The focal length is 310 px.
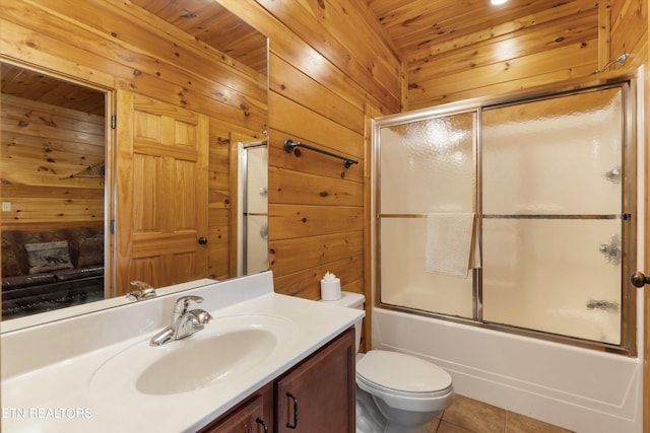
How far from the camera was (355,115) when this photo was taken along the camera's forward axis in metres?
2.03

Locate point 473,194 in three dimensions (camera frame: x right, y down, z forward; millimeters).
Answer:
(920, -138, 1907)

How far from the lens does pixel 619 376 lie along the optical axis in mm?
1520

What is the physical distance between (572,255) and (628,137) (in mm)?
645

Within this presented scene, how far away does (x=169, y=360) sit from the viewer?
2.72 ft

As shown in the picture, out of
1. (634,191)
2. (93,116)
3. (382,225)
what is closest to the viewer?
(93,116)

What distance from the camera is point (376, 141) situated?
222 cm

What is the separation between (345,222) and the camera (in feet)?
6.31

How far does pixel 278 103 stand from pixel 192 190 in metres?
0.60

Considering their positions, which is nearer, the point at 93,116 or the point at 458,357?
the point at 93,116

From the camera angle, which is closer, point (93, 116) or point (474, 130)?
point (93, 116)

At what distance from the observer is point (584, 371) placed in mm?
1598

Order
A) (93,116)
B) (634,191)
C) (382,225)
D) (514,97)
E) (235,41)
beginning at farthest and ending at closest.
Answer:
(382,225)
(514,97)
(634,191)
(235,41)
(93,116)

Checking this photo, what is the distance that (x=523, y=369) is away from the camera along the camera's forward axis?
1745 mm

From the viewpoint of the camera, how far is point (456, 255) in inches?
74.2

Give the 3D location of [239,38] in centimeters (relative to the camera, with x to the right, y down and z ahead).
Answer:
(-34, -72, 124)

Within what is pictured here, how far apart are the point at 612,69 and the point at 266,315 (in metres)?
2.65

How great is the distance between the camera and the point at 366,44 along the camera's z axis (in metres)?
2.17

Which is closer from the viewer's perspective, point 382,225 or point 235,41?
point 235,41

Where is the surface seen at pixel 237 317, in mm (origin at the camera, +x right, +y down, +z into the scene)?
(-304, 351, 1067)

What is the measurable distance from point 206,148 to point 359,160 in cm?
118

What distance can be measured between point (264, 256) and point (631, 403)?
1.90m

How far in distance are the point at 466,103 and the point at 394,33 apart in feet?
3.52
